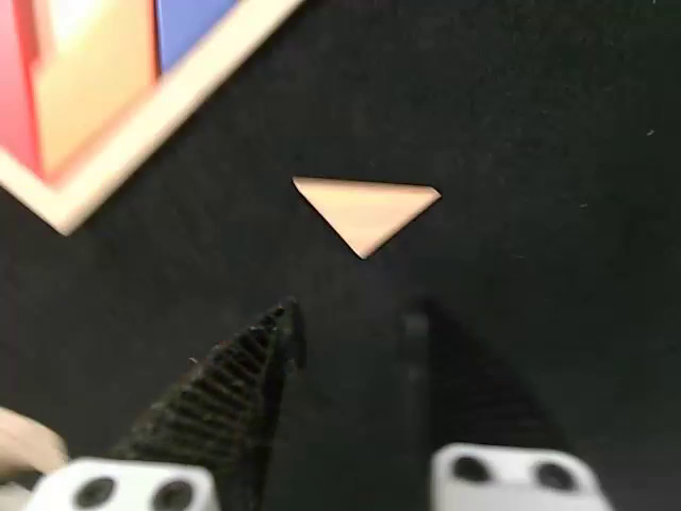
* **the small pale triangle at [367, 211] to the surface at [34, 422] dist (inches):** 6.1
* **farther from viewpoint the small pale triangle at [367, 211] vs the surface at [671, 399]:** surface at [671, 399]
* **the surface at [529, 430] distance from lens (inches):** 3.4
